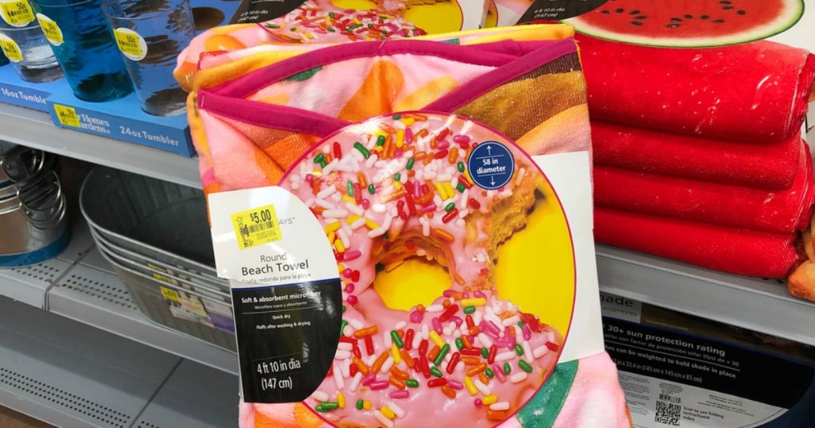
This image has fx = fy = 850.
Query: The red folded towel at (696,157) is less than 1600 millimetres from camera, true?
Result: Yes.
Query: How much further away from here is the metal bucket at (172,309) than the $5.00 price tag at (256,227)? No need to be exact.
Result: 346 millimetres.
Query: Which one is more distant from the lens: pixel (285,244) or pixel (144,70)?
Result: Pixel (144,70).
